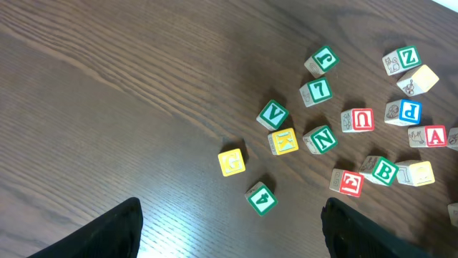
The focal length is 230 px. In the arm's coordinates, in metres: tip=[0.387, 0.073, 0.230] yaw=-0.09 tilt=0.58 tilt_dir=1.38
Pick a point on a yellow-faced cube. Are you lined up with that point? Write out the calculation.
Yellow-faced cube: pixel (231, 158)
Going straight down, the gripper lands at: (219, 172)
Offset right in the picture ≈ 0.015 m
Offset up in the picture ≈ 0.020 m
Picture right, in the arm's axes = (cos(yaw), sin(yaw)) = (cos(-0.09), sin(-0.09)) = (0.996, -0.090)
Picture up, in the arm's axes = (-sin(yaw), cos(yaw)) = (0.090, 0.996)
Move = offset right × picture right + offset up × picture up = 0.015 × (0.996, -0.090) + 0.020 × (0.090, 0.996) = (0.017, 0.019) m
Goal = tip + move = (0.387, 0.073) + (0.017, 0.019) = (0.404, 0.092) m
Length of the move = √(0.017² + 0.019²) = 0.025 m
Lined up (within 0.02 m)? 0.025 ≥ 0.02, so no
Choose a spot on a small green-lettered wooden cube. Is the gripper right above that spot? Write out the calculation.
Small green-lettered wooden cube: pixel (315, 90)
Going straight down, the gripper lands at: (219, 172)
Offset right in the picture ≈ 0.130 m
Offset up in the picture ≈ 0.113 m
Picture right, in the arm's axes = (cos(yaw), sin(yaw)) = (cos(-0.09), sin(-0.09)) = (0.996, -0.090)
Picture up, in the arm's axes = (-sin(yaw), cos(yaw)) = (0.090, 0.996)
Move = offset right × picture right + offset up × picture up = 0.130 × (0.996, -0.090) + 0.113 × (0.090, 0.996) = (0.140, 0.101) m
Goal = tip + move = (0.387, 0.073) + (0.140, 0.101) = (0.527, 0.174) m
Length of the move = √(0.140² + 0.101²) = 0.173 m
Lined up (within 0.02 m)? 0.173 ≥ 0.02, so no
